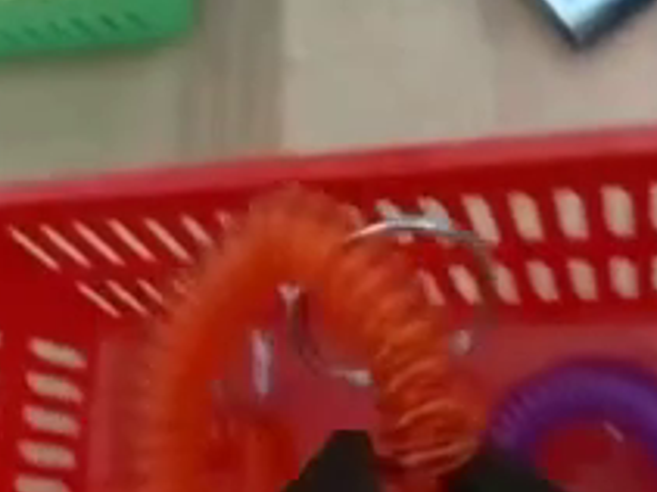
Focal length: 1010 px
Question: Ranking the spot at [104, 116] and the spot at [418, 412] by distance from the camera, which comes out farther?
Answer: The spot at [104, 116]

Question: depth of the spot at [437, 428]
Round it. Say it as you would aloud.
Answer: Ten centimetres

Question: Of the two, the spot at [403, 70] and the spot at [20, 191], which one is farther back?
Answer: The spot at [403, 70]

Question: camera to the spot at [225, 144] distance pls
Round it. Say it as you would aloud.
Answer: Twenty-three centimetres

Question: what depth is the spot at [353, 166] at
Round it. Say it as you would aloud.
Answer: Fifteen centimetres

